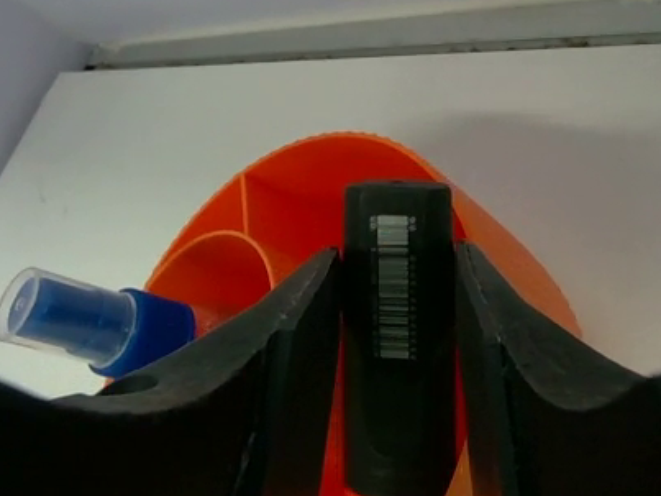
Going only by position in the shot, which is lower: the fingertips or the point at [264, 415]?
In the shot, the point at [264, 415] appears lower than the fingertips.

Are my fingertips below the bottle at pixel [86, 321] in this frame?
No.

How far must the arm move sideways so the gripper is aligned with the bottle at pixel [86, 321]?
Looks like 7.3 cm left.

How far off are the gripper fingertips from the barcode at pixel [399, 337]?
It measures 2.0 cm.

